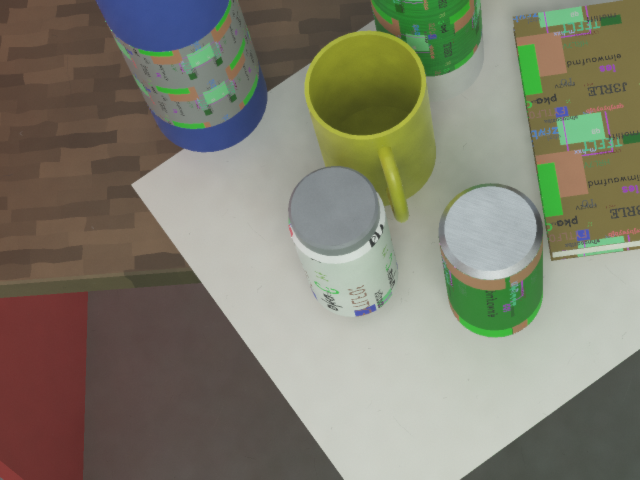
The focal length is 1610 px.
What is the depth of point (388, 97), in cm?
117.7
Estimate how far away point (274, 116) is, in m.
1.20
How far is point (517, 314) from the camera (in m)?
1.08
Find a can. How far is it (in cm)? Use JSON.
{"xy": [492, 259], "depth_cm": 100.9}
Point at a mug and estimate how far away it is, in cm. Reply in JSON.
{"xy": [370, 103], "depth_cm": 118.7}
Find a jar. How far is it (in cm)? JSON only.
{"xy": [343, 240], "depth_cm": 101.9}
